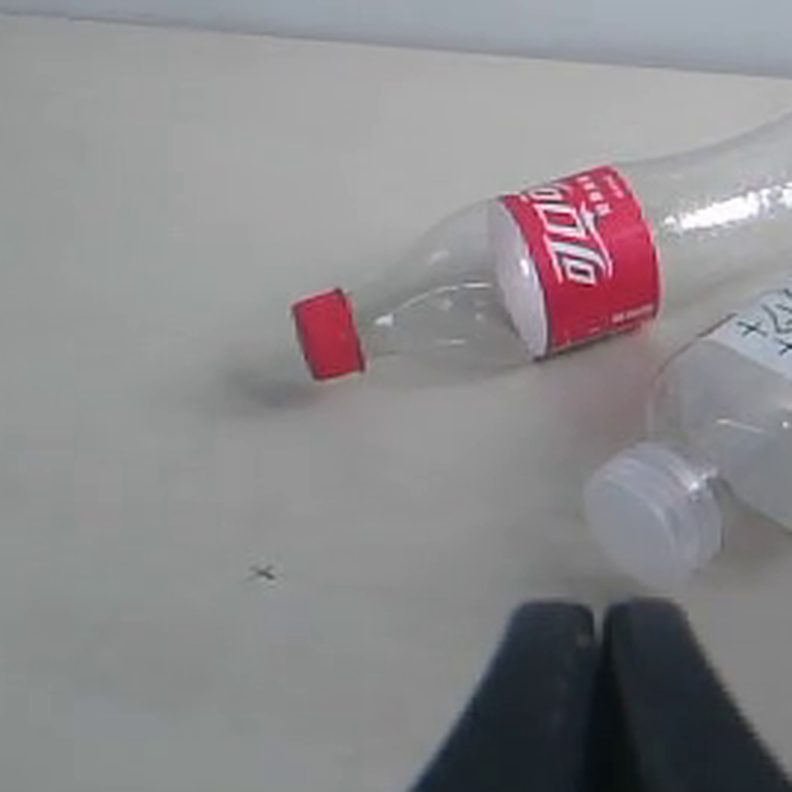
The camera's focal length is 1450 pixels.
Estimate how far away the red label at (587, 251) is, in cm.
56.0
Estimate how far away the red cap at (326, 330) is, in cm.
52.6
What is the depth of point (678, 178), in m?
0.574
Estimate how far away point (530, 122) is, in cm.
73.6
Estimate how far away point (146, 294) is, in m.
0.631
